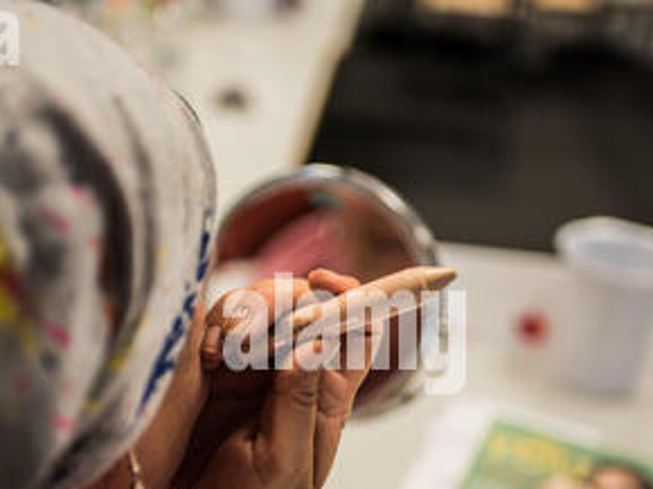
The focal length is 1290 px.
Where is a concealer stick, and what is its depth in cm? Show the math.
Pixel: (363, 303)
Endpoints: (206, 354), (455, 273)
Size in pixels = √((455 - 206)² + (354 - 273)²) = 262 px
Physical size ≈ 10.6 cm
Depth = focal length · physical size / size in pixels = 1290 · 10.6 / 262 = 52.2 cm
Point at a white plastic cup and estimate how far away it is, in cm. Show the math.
Pixel: (615, 300)
Endpoints: (593, 390), (633, 224)
Size in pixels = √((633 - 593)² + (390 - 224)²) = 171 px
Physical size ≈ 12.2 cm
Depth = focal length · physical size / size in pixels = 1290 · 12.2 / 171 = 92.0 cm
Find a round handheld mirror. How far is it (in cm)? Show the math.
Pixel: (336, 244)
Endpoints: (262, 183), (422, 384)
Size in pixels = √((422 - 262)² + (384 - 183)²) = 257 px
Physical size ≈ 13.4 cm
Depth = focal length · physical size / size in pixels = 1290 · 13.4 / 257 = 67.3 cm
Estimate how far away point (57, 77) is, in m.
0.43
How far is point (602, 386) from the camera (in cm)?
94.3
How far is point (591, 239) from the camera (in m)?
0.95
